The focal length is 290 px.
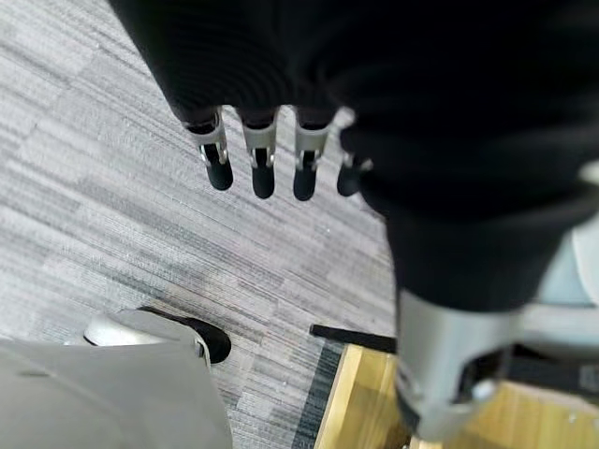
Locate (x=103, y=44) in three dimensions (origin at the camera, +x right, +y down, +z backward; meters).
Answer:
(-0.380, -0.371, -0.546)

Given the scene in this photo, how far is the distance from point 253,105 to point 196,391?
150 millimetres

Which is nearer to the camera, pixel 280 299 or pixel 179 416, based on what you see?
pixel 179 416

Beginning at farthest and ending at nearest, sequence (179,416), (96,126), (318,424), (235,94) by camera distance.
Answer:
(318,424) → (96,126) → (179,416) → (235,94)

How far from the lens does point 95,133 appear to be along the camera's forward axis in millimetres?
517

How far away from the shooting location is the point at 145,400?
115 millimetres

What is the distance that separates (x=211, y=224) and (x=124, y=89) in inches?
11.65

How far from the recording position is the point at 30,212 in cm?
46.4

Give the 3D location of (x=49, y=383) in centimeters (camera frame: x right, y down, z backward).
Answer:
(-7.6, 4.2, -8.7)

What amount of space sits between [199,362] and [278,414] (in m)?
0.440

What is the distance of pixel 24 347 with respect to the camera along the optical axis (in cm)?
9.5

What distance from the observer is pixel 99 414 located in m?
0.088

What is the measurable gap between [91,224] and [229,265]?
237 mm

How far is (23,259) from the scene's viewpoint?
0.452m

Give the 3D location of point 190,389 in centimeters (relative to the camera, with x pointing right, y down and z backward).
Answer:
(-6.1, 7.7, -15.4)

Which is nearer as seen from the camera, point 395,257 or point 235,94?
point 395,257

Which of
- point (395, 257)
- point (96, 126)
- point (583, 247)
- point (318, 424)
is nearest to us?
point (395, 257)

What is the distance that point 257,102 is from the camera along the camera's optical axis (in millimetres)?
81

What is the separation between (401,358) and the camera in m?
0.068

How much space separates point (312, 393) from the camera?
599mm

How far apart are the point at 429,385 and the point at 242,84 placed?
0.264 feet

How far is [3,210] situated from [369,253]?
0.678m

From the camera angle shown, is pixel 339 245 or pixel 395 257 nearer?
pixel 395 257
